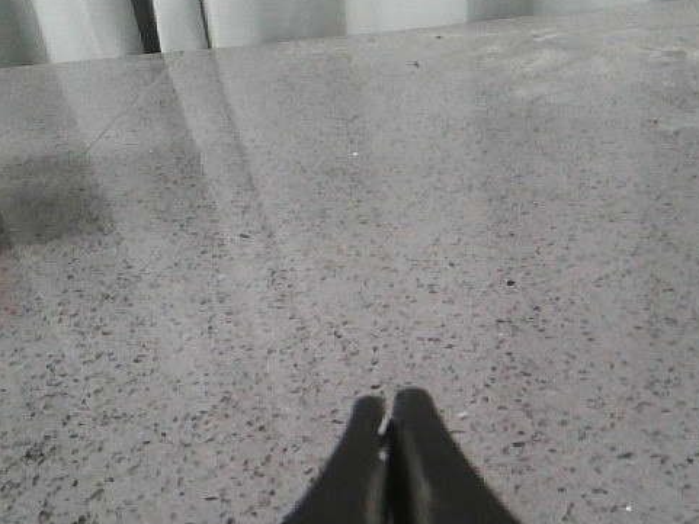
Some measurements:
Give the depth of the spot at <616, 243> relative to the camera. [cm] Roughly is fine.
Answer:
Roughly 28 cm from the viewpoint.
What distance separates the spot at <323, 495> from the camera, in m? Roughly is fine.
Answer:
It's 0.08 m away.
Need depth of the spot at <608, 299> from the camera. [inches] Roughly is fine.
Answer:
I'd say 10 in.
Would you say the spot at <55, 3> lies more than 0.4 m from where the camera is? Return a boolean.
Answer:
True
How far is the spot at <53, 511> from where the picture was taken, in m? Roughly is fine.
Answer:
0.20 m, roughly.
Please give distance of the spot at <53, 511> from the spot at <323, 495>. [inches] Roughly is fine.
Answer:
They're about 6 in apart.
